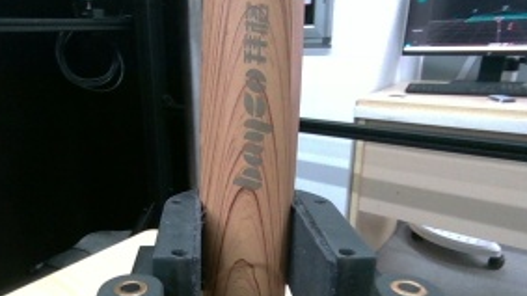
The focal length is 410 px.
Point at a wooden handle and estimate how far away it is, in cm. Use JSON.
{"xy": [250, 116], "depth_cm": 9.4}
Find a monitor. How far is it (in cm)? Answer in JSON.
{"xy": [503, 12], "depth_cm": 136.1}
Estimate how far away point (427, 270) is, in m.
1.675
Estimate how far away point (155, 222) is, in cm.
176.9
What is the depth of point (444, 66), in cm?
170.6
